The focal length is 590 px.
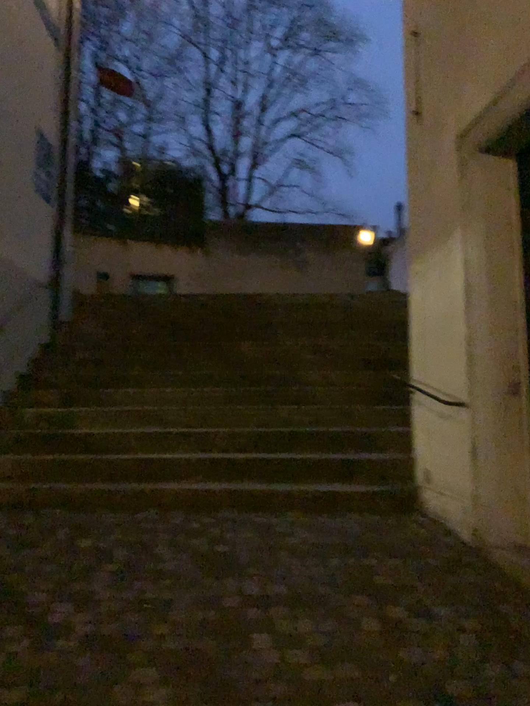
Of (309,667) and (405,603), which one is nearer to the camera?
(309,667)

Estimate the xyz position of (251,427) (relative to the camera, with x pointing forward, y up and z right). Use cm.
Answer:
(489, -68, -11)

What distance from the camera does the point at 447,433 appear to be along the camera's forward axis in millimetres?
3305

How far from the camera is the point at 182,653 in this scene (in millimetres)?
2094

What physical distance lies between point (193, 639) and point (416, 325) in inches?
91.5

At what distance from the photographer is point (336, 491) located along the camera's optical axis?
13.0 ft

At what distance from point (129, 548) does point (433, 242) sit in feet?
7.91

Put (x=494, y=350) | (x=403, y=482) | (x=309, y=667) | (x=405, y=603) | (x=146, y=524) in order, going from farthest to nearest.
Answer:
(x=403, y=482), (x=146, y=524), (x=494, y=350), (x=405, y=603), (x=309, y=667)

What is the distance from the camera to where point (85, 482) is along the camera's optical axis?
4.13 metres

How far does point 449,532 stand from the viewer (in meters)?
3.23

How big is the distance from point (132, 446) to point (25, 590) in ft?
6.56

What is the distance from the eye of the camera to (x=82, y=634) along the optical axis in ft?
7.30

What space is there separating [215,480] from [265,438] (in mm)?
725

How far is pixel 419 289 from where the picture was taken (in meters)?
3.67

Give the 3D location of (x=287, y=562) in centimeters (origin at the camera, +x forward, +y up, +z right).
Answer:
(286, -106, 11)

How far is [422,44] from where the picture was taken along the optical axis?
145 inches

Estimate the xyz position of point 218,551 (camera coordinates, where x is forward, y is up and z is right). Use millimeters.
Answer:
(2984, -1046, -232)

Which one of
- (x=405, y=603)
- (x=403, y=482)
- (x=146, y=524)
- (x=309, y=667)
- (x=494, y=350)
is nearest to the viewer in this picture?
(x=309, y=667)

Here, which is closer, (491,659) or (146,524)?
(491,659)

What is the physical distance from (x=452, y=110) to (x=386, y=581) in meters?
2.50

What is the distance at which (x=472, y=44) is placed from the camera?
3.05 meters

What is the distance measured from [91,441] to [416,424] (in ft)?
8.25
